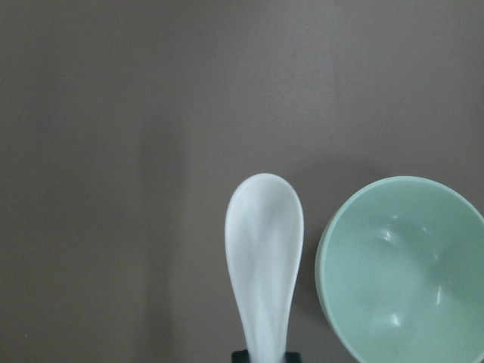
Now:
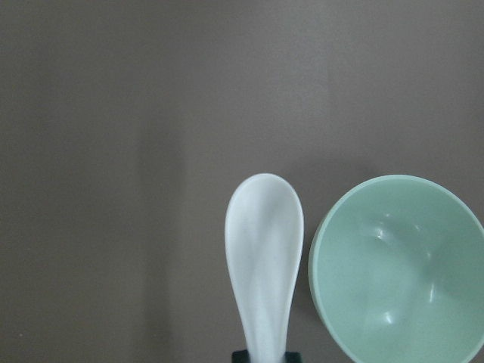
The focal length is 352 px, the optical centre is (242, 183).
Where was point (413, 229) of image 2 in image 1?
[420, 231]
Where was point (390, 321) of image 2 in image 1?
[397, 323]
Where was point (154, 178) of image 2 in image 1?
[160, 179]
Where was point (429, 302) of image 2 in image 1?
[437, 304]
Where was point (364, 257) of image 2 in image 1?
[371, 259]
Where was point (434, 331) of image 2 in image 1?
[441, 334]
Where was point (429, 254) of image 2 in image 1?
[436, 256]
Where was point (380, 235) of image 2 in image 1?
[387, 237]
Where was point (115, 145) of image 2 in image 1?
[121, 146]
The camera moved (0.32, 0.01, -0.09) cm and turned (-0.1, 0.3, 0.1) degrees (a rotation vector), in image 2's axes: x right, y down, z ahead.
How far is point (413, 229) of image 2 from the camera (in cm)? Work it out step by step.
Same point in image 1: (420, 231)
Lens distortion: small
Without the rotation = (420, 231) rotated by (0.1, -0.3, -0.1) degrees = (418, 230)
Shift in x = 418 − 413 = 5 px, too small to triangulate
Depth ≈ 28.0 cm
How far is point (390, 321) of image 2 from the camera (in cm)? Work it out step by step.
Same point in image 1: (397, 323)
Lens distortion: small
Without the rotation = (397, 323) rotated by (0.1, -0.3, -0.1) degrees = (395, 322)
Shift in x = 395 − 390 = 5 px, too small to triangulate
Depth ≈ 27.2 cm
